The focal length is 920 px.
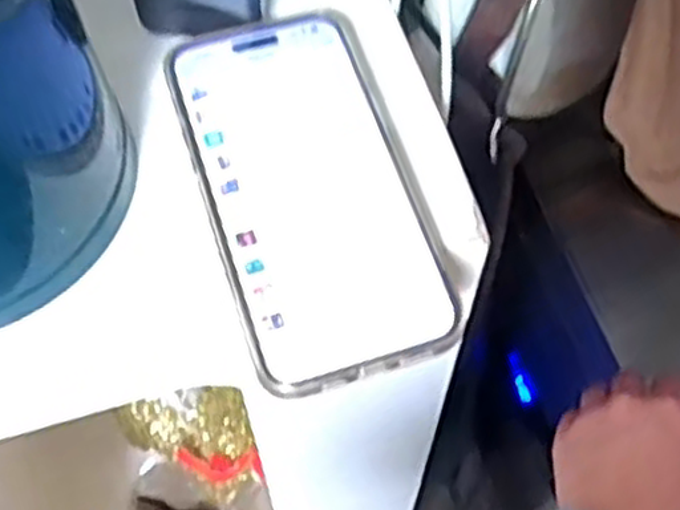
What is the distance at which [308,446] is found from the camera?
125.5 cm

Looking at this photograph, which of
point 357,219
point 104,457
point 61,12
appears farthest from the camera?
point 104,457

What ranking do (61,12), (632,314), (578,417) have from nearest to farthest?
(61,12) < (578,417) < (632,314)

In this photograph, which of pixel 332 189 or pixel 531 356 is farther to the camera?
pixel 531 356

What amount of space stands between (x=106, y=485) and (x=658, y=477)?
73.6 centimetres

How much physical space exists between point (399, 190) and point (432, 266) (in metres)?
0.04

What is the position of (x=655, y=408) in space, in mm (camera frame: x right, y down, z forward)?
(155, 76, 447)

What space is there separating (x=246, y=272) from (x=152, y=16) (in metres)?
0.13

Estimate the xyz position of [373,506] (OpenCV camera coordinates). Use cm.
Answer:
(4.6, 34.0, 124.8)

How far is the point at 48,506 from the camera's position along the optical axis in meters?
0.97

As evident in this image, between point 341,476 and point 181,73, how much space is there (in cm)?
94.4

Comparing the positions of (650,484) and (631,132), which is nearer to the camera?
(650,484)

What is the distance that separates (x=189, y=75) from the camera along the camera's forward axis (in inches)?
15.36

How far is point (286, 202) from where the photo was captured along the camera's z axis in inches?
14.40

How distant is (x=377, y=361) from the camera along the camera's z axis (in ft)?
1.09

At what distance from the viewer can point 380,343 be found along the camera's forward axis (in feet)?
1.10

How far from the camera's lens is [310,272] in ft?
1.15

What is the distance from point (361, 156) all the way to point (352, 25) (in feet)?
0.26

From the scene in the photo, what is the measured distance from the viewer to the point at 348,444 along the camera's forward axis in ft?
4.10

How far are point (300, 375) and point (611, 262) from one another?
350 millimetres

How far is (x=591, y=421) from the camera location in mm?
466

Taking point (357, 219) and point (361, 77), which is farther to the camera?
point (361, 77)

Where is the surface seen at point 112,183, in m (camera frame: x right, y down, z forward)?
(-0.087, -0.027, 0.361)
